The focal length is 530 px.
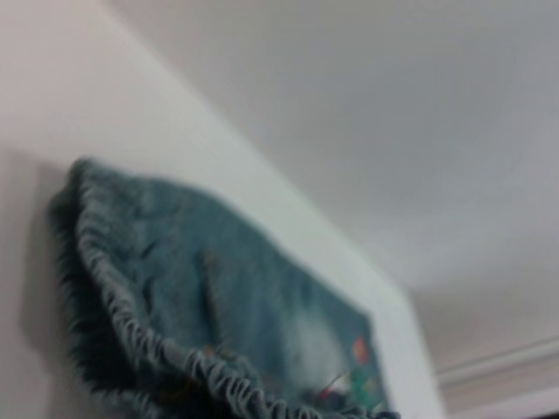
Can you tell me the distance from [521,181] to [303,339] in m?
0.415

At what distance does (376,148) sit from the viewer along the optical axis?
57.2 centimetres

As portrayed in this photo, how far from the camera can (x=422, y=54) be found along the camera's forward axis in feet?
1.513

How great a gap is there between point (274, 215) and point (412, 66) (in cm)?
18.3

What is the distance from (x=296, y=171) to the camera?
58.5 cm

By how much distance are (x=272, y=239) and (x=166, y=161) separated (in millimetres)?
146

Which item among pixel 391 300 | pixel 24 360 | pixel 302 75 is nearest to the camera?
pixel 24 360

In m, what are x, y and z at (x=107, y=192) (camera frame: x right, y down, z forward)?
(-0.078, -0.010, 0.252)

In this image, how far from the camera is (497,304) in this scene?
1.135 metres

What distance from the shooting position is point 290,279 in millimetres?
474

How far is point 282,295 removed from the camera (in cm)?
44.2

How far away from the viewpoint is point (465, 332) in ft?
4.182

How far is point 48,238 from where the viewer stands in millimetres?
244

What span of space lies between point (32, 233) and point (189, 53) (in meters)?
0.242

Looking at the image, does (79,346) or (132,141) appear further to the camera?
(132,141)

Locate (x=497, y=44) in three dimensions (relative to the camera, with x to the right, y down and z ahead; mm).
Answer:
(196, -148, 471)

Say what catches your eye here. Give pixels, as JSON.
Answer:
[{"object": "crinkled waistband", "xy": [131, 332]}]

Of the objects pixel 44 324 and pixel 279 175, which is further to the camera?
pixel 279 175
